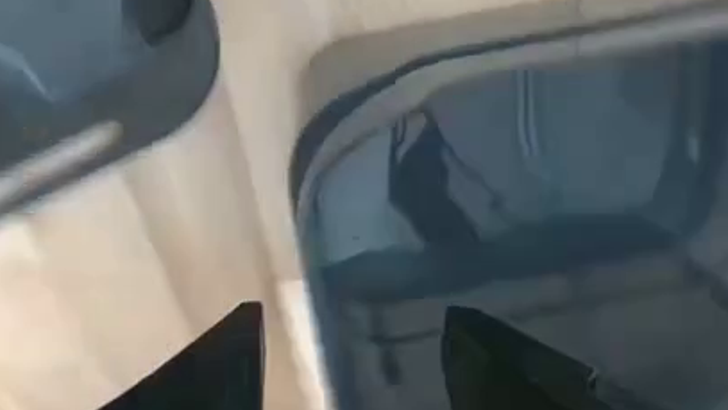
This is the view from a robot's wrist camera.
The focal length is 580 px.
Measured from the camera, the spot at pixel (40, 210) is 8.7 inches away.
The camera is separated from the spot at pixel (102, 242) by 9.2 inches.
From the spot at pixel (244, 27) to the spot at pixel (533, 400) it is 6.7 inches.
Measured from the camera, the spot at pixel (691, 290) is 11.8 inches away.
